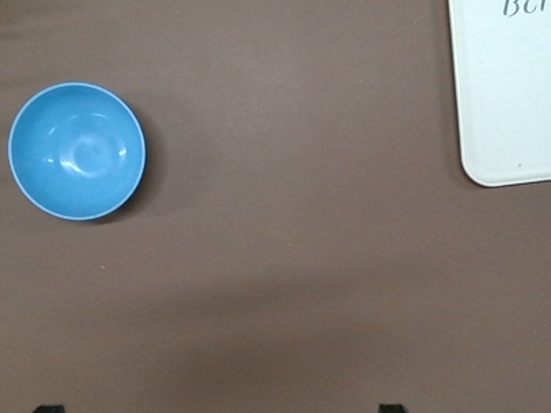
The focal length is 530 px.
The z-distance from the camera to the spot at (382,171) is 57.8 centimeters.
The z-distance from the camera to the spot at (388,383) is 59.5 centimeters.
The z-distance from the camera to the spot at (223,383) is 58.7 centimeters.
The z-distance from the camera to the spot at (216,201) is 57.2 centimeters.
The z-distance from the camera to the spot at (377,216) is 58.1 centimeters.
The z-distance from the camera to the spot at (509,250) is 59.0 centimeters.
